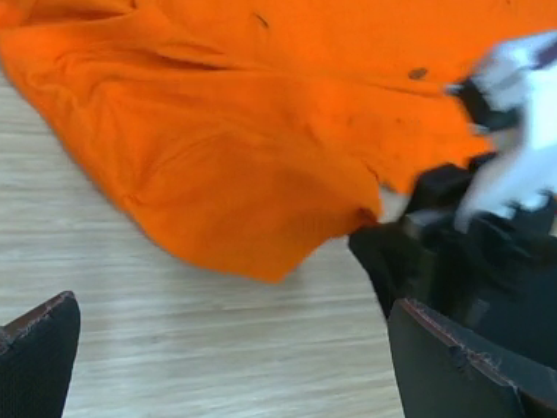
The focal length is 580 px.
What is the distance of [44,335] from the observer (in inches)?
4.67

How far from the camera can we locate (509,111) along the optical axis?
0.22 metres

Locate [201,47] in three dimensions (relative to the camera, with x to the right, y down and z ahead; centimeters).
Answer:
(-5.3, -10.9, 39.3)

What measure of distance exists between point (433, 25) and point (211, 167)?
25.4 cm

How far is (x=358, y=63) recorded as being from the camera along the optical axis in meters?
0.46

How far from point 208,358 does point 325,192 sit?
132 millimetres

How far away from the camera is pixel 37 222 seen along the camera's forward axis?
1.089 ft

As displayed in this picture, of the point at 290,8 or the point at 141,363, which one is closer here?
the point at 141,363

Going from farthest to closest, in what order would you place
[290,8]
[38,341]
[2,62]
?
[290,8] > [2,62] > [38,341]

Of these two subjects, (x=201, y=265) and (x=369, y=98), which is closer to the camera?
(x=201, y=265)

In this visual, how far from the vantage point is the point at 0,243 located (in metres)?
0.32

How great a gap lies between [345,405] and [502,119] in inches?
10.40

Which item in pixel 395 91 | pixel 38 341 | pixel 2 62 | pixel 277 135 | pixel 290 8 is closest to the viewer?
pixel 38 341

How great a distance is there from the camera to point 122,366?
0.34m

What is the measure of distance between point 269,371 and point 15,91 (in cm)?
24.1

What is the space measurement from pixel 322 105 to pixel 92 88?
16.9 cm

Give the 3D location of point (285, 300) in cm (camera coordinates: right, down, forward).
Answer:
(0.5, 6.4, 40.2)

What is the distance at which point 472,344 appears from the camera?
10.8 cm

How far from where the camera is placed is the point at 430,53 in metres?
0.50

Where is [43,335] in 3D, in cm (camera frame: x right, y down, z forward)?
(-5.0, 2.7, 11.8)

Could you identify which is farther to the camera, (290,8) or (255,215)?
(290,8)

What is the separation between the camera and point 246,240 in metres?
0.37

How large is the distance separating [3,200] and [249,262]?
0.505ft
